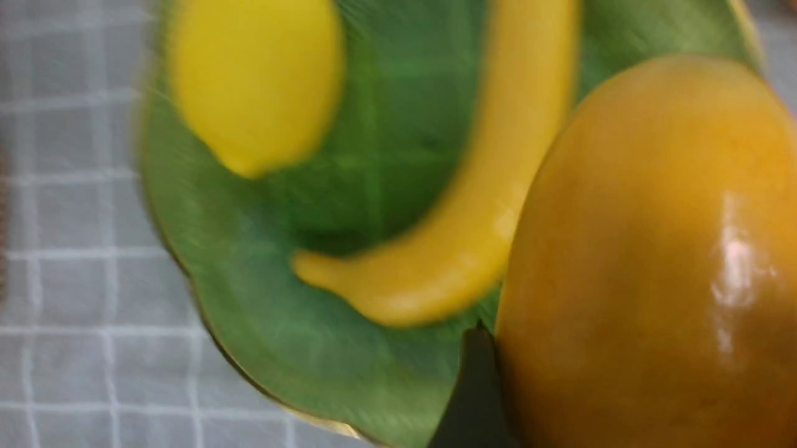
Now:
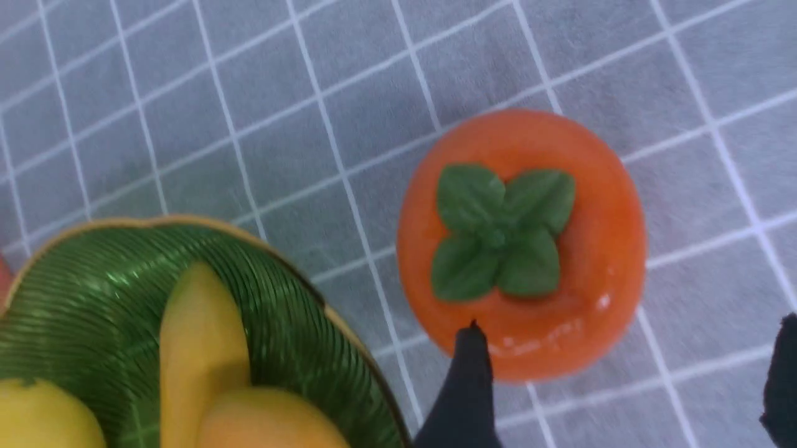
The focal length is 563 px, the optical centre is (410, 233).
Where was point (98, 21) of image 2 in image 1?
out of view
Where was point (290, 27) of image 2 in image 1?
out of view
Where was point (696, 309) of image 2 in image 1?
out of view
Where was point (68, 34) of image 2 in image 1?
out of view
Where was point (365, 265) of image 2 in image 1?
out of view
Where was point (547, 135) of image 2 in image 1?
out of view
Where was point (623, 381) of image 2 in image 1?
out of view
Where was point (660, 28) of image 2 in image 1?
out of view
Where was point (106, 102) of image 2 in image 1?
out of view
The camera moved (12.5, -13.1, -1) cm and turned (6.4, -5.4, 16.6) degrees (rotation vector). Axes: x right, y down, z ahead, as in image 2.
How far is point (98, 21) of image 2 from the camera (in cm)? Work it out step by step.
In image 1: out of view, so can't triangulate
Depth by eye ≈ 33.1 cm
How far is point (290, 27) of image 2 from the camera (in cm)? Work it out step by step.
In image 1: out of view, so can't triangulate
Depth by eye ≈ 28.9 cm
